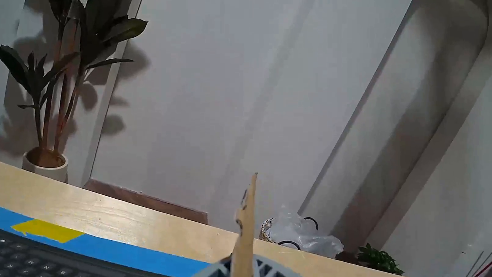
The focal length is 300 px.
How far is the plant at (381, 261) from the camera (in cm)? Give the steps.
Real size ≈ 34.3 cm
Opposite edges: (358, 250), (403, 272)
Size in the image = √((403 - 358)² + (272 - 250)²) = 50 px
Depth = focal length × real size / size in the image = 300 × 34.3 / 50 = 205.8 cm
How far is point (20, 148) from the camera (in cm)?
148.9
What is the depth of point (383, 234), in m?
2.239
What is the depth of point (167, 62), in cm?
161.4
